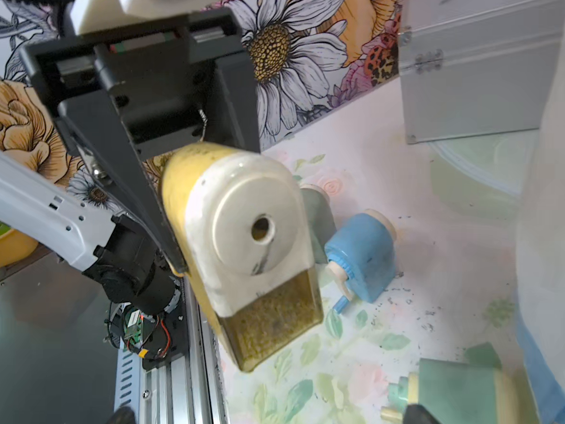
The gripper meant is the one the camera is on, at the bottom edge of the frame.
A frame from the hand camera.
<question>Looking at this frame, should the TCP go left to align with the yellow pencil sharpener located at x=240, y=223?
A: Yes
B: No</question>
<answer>A</answer>
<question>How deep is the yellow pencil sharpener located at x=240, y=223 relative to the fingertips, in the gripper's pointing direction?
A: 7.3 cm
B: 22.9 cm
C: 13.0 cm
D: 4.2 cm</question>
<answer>D</answer>
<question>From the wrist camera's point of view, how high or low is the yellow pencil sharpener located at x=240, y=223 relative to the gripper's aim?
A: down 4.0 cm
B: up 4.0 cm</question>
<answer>B</answer>
